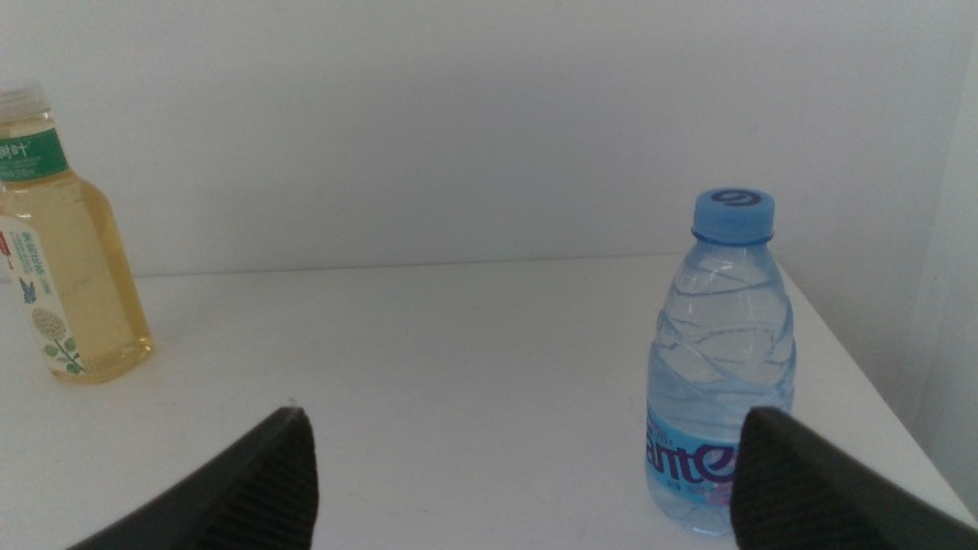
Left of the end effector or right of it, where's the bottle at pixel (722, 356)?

Right

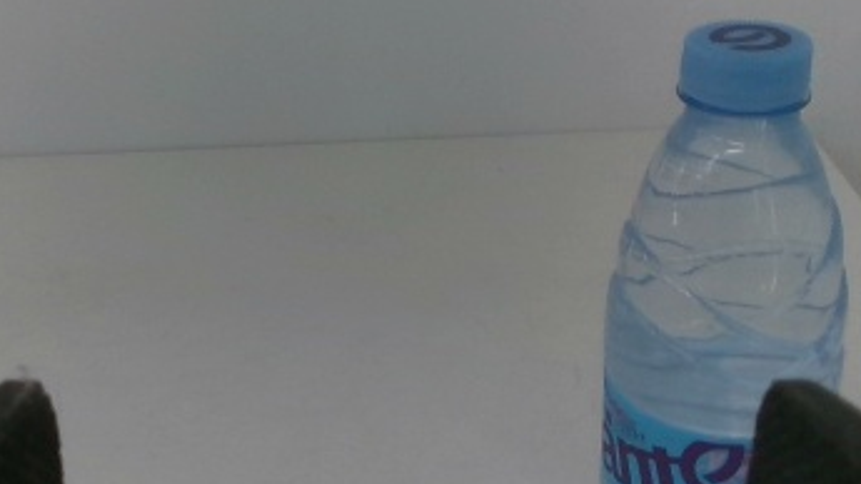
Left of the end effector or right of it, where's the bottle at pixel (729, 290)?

Right

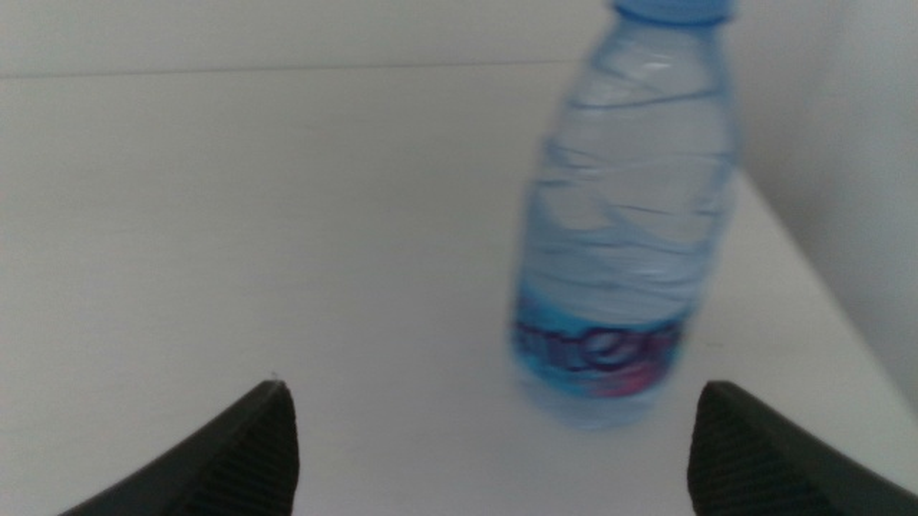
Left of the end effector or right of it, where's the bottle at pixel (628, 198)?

Right

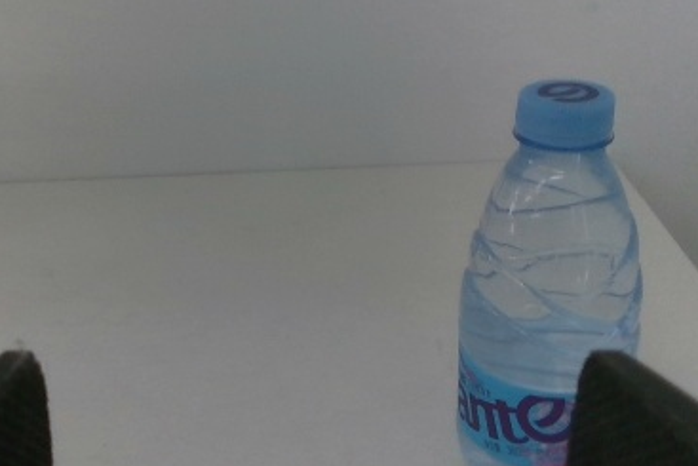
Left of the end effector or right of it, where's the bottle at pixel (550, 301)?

Right

